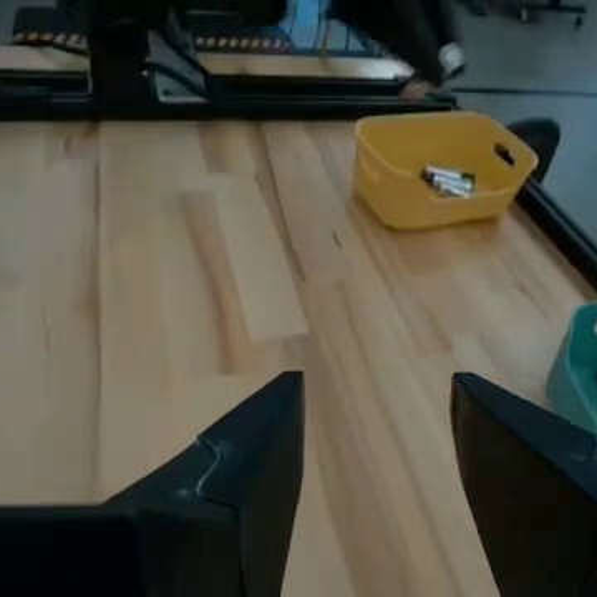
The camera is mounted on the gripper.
Input: Depth reading at the yellow plastic bin at pixel [445, 140] (mm)? Return JSON.
Output: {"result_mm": 530}
Input: width of the yellow plastic bin at pixel [445, 140] (mm)? Return JSON.
Output: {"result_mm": 164}
